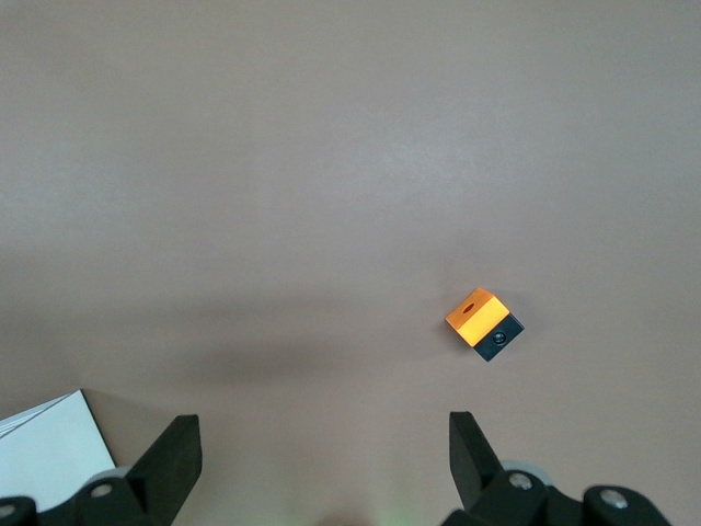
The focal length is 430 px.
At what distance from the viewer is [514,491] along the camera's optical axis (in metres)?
0.10

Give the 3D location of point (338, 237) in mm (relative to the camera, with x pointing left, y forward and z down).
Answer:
(21, 641, -41)

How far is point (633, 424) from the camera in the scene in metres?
0.68

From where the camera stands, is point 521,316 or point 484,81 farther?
point 521,316

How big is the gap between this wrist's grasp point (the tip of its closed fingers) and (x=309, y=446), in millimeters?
569

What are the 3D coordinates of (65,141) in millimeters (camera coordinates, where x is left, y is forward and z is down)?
(428, 623, -182)

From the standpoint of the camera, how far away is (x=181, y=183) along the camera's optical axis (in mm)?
631

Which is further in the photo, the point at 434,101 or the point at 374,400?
the point at 374,400

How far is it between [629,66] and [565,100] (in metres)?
0.10

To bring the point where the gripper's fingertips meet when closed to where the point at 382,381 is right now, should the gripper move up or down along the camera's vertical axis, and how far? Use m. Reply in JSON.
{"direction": "down", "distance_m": 0.125}

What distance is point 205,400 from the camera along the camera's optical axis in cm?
66.8

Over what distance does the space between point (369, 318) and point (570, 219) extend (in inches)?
13.37

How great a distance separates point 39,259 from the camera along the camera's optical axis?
2.106 ft

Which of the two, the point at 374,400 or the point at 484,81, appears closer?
the point at 484,81

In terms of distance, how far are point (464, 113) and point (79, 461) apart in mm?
749

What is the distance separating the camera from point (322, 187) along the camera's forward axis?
2.077 feet

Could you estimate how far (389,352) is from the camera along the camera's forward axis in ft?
2.17

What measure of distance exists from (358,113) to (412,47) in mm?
121

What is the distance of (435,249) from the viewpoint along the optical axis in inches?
25.35

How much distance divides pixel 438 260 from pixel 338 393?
0.26 meters

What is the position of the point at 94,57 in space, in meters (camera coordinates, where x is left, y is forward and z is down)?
(0.376, 0.611, -0.301)

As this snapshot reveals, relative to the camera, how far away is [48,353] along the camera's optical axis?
0.66m

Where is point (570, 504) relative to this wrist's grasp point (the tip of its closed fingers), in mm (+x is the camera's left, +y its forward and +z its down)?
(-64, -61, -1)

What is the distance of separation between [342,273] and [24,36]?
22.51 inches

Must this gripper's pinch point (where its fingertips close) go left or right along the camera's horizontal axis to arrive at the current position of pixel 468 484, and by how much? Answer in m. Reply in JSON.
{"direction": "right", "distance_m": 0.046}
